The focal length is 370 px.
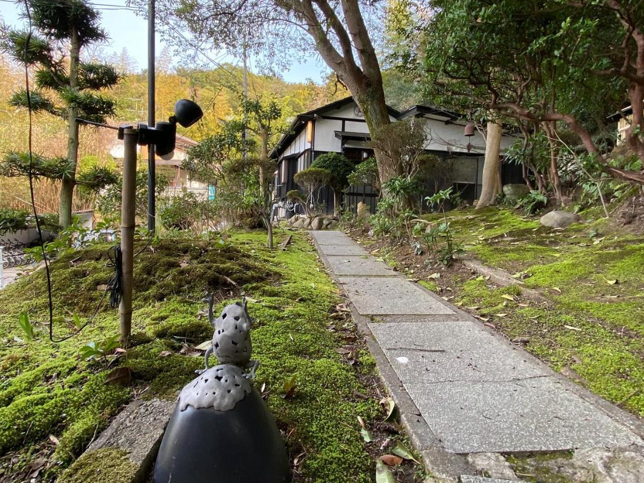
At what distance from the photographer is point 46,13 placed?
4512 mm

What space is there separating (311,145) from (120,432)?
11.7 meters

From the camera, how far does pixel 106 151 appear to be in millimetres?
14333

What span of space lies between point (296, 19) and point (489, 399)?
7.57 metres

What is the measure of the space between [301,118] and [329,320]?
35.3 ft

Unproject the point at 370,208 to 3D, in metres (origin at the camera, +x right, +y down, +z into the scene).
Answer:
(1.40, -0.97, 10.80)

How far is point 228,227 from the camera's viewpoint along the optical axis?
6696 mm

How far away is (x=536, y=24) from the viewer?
364 cm

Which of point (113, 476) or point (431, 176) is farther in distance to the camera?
point (431, 176)

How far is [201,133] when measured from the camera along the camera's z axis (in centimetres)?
1193

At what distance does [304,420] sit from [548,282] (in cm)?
239

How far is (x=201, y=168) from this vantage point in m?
6.79

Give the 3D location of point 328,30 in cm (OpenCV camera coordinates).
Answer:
(11, -392, 685)

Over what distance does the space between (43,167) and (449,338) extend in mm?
5082

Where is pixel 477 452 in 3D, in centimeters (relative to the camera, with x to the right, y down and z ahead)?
(48, 66, 117)

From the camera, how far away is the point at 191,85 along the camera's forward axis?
9.51m

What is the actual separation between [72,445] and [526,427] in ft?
4.80

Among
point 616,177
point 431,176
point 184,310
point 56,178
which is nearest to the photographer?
point 184,310

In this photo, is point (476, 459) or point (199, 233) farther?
point (199, 233)

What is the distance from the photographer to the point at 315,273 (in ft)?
12.2

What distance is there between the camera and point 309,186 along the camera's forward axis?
10273 millimetres

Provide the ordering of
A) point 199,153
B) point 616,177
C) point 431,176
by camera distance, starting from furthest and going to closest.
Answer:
point 431,176
point 199,153
point 616,177

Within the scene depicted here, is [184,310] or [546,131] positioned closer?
[184,310]
